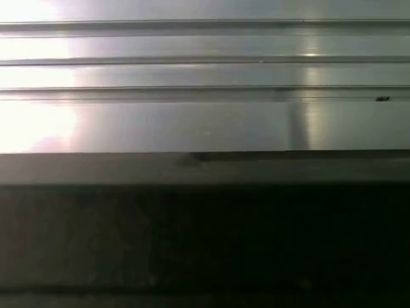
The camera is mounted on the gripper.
Prompt: How far is the slatted metal table at (x=191, y=43) from where the picture was taken (cm)? Use a full sentence.
Response: From the viewpoint of this photo, the slatted metal table at (x=191, y=43) is 20.4 cm away.

Prompt: What's the range from the camera to the point at (x=367, y=9) (cm)? Use a full sentence.
Response: Relative to the camera, the point at (x=367, y=9) sits at a depth of 20.4 cm.

Prompt: What distance separates the point at (x=265, y=63) from the camera (cm)? Use a full sentence.
Response: The distance from the camera to the point at (x=265, y=63) is 20.8 cm.

Prompt: Give me the depth of the point at (x=45, y=118). Give it in cm. Use a full sentence.
Response: In this image, the depth of the point at (x=45, y=118) is roughly 21.1 cm.

